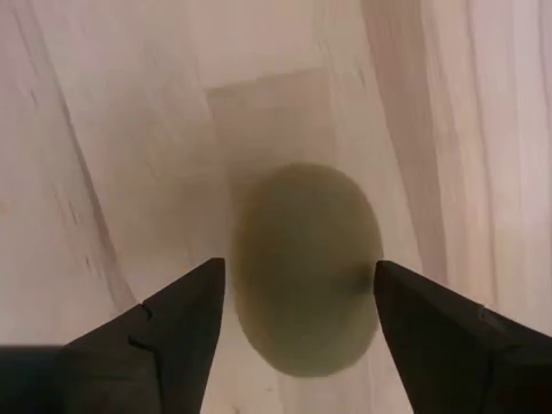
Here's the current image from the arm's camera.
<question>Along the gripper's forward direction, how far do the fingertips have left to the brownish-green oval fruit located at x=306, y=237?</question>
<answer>1.7 inches</answer>
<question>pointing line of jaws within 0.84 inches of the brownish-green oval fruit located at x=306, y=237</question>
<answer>yes</answer>
